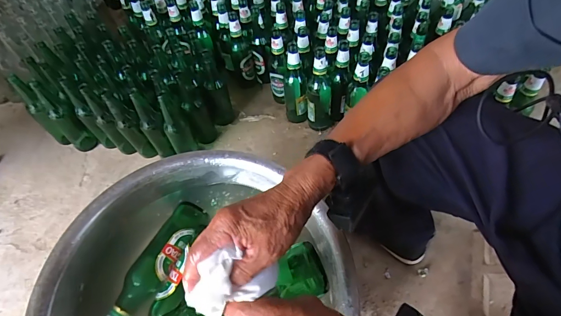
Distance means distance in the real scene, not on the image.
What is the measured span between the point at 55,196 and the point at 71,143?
0.651 feet

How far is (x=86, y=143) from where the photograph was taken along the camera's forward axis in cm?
108.9

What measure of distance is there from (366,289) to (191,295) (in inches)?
21.39

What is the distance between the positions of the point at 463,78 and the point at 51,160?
45.49 inches

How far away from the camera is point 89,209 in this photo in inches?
21.61

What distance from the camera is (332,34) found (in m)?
0.910

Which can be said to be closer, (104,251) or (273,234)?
(273,234)

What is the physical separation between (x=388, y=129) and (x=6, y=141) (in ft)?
4.255

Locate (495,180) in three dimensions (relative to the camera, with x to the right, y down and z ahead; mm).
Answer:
(267, 28, 411)

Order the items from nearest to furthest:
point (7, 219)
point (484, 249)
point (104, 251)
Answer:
point (104, 251) → point (484, 249) → point (7, 219)

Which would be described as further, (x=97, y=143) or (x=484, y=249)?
(x=97, y=143)

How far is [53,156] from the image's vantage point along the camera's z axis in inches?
41.73

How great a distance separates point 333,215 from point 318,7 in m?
0.905

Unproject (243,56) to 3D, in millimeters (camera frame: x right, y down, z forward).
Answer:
(-121, -335, 1095)

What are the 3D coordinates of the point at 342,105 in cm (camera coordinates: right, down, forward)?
(18.6, -15.5, 98.8)

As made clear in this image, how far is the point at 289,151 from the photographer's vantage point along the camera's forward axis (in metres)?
1.008

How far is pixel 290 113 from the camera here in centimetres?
108.3

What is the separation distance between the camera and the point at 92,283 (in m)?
0.545

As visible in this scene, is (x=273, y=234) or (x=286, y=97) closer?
(x=273, y=234)

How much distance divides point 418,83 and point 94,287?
1.882ft

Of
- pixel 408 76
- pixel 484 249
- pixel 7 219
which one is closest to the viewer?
pixel 408 76

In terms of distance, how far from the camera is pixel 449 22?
3.071 ft

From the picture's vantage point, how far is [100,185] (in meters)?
0.973
